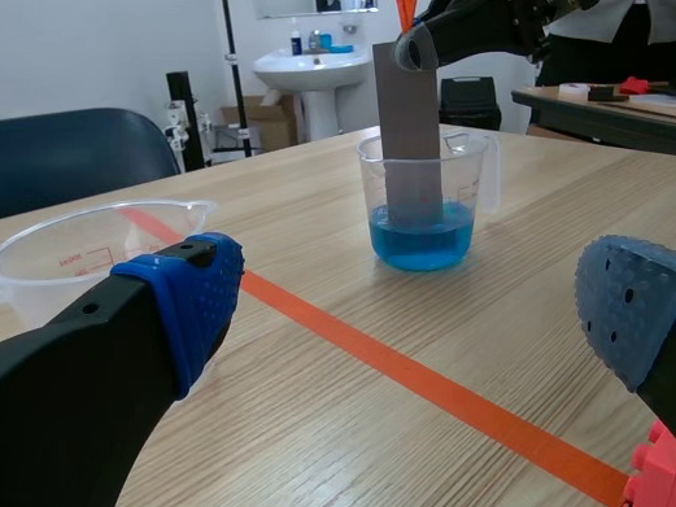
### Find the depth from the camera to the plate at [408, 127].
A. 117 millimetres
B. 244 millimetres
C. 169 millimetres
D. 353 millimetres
D.

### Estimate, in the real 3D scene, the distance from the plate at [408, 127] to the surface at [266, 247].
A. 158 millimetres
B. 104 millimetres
A.

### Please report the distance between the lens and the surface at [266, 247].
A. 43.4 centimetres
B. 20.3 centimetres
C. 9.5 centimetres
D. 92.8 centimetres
A.

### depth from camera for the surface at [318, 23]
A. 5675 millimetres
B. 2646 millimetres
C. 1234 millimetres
B.

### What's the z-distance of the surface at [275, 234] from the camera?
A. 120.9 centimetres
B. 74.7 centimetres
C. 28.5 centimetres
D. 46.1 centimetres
D.

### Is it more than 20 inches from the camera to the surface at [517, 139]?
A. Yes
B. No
A.

